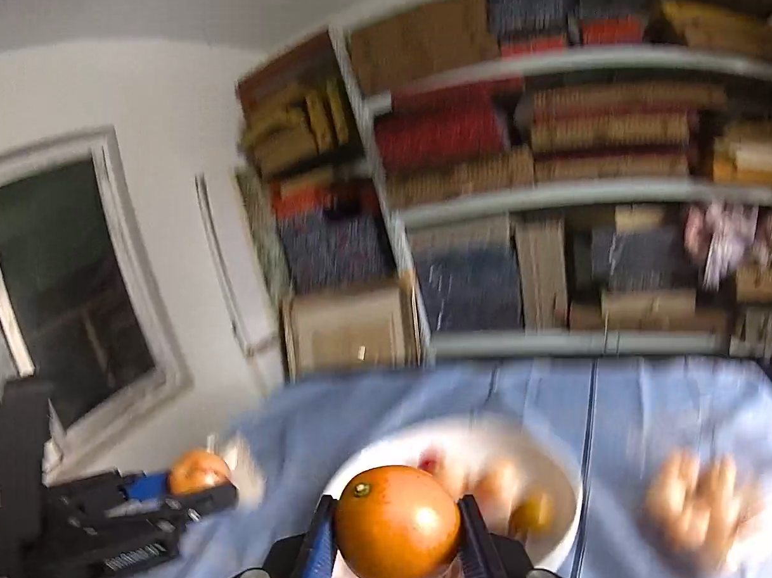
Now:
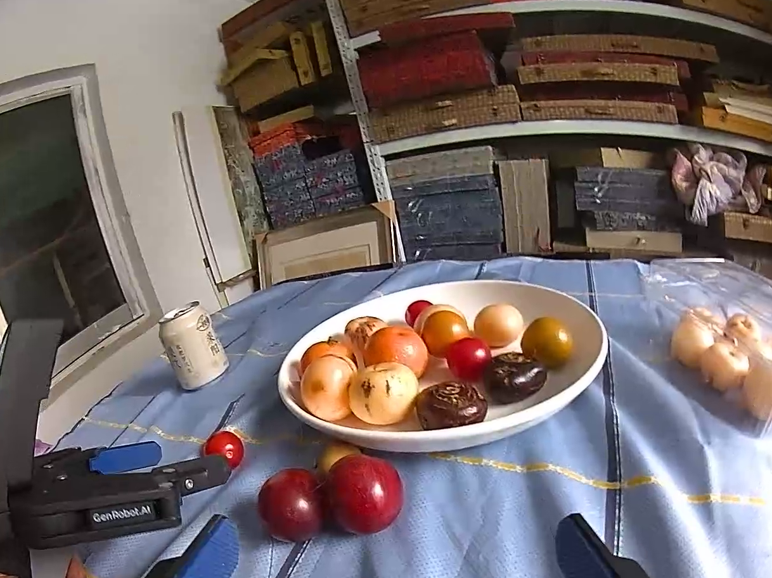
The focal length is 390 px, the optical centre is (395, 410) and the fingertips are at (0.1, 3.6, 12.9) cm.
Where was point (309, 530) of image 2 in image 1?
out of view
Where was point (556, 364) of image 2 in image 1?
[535, 532]
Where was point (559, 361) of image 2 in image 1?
[538, 529]
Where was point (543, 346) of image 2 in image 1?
[527, 515]
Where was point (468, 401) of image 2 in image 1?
[459, 577]
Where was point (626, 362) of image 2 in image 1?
[603, 519]
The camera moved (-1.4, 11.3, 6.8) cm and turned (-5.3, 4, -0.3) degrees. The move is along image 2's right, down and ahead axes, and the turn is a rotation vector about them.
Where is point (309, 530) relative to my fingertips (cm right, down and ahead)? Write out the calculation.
In image 1: out of view, so can't triangulate
Estimated depth: about 19.0 cm
Right of the camera: about -4.4 cm
Down from the camera: about 6.2 cm
Offset = (right, down, depth) - fingertips = (-4.4, 6.2, 19.0) - (0.1, 3.6, 12.9) = (-4.5, 2.6, 6.1) cm
Between the fingers? no
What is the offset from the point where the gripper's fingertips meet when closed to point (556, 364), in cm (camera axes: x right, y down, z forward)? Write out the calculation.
In image 1: (535, 532)
Lens distortion: too large to triangulate
Estimated depth: about 26.1 cm
Right of the camera: about 11.5 cm
Down from the camera: about -3.3 cm
Offset = (right, down, depth) - fingertips = (11.5, -3.3, 26.1) - (0.1, 3.6, 12.9) = (11.4, -6.9, 13.2) cm
Between the fingers? no
